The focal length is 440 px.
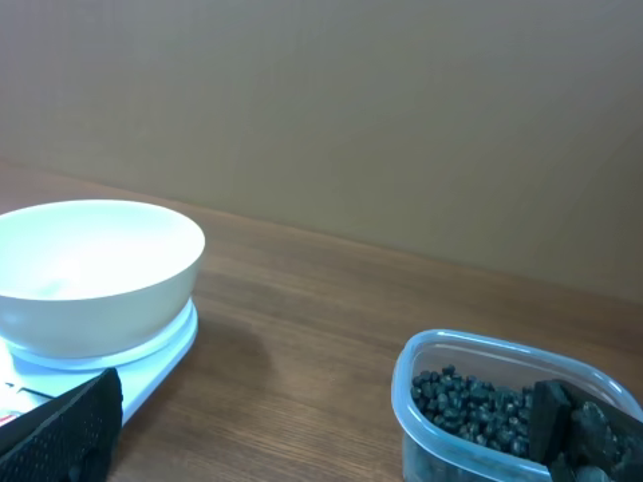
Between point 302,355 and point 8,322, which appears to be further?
point 302,355

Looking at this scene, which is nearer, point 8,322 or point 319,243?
point 8,322

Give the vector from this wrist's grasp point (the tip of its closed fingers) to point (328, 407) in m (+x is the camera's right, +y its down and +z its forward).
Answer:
(0.004, 0.099, 0.253)

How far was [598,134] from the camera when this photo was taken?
50.7cm

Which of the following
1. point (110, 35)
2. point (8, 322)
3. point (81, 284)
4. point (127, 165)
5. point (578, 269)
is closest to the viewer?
point (8, 322)

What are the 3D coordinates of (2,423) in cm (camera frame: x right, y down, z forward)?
(-20.1, 11.5, 27.7)

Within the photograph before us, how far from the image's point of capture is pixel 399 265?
58.8cm

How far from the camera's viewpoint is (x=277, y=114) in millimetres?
602

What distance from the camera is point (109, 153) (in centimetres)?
69.9

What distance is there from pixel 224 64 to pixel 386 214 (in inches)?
11.99

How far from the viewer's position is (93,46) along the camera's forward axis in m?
0.635

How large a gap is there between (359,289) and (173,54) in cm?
41.7

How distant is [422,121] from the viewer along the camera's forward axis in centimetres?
55.5

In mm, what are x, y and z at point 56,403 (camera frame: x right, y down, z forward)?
(-46, 29, 77)

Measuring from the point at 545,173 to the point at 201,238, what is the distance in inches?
17.02

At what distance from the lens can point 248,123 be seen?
0.619 meters

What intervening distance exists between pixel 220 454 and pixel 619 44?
566 millimetres

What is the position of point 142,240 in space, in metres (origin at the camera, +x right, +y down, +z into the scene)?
(-0.164, -0.001, 0.402)

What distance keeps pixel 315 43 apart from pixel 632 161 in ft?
1.362

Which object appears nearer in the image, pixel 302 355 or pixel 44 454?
pixel 44 454

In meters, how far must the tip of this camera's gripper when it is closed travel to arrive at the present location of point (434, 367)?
0.259

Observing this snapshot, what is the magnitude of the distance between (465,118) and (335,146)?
173 mm

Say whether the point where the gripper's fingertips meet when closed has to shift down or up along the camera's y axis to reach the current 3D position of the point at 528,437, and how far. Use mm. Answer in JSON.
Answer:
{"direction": "down", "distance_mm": 87}

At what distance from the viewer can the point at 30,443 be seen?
0.068 metres

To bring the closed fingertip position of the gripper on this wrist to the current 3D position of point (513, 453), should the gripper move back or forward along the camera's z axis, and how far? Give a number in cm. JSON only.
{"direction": "forward", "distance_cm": 16.0}

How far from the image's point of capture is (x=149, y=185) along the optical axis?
70.3cm

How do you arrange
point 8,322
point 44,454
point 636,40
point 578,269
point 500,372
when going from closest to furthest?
point 44,454 → point 8,322 → point 500,372 → point 636,40 → point 578,269
